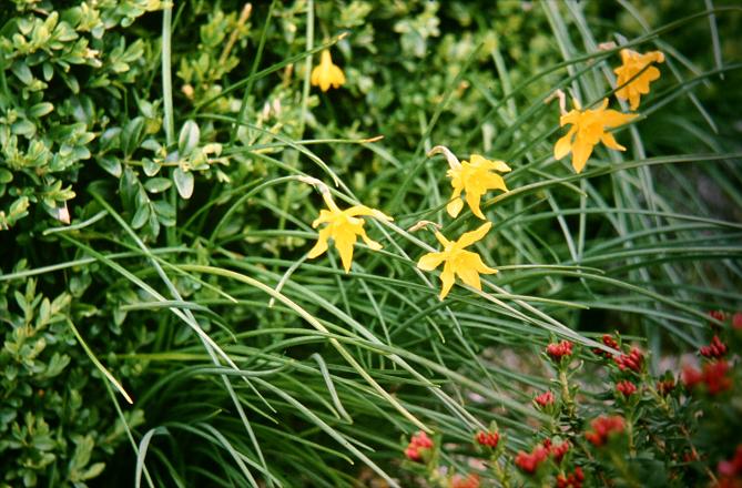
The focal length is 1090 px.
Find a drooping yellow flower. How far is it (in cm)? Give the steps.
Pixel: (343, 230)
Endpoints: (307, 255), (380, 212)
Span in pixels = sqrt((380 - 307)**2 + (255 - 212)**2) = 85 px
True span ~ 3.3 cm
Distance = focal length * true span / span in pixels = 1090 * 3.3 / 85 = 42.3 cm
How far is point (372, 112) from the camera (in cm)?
60.3
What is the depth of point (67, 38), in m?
0.474
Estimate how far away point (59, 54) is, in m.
0.484
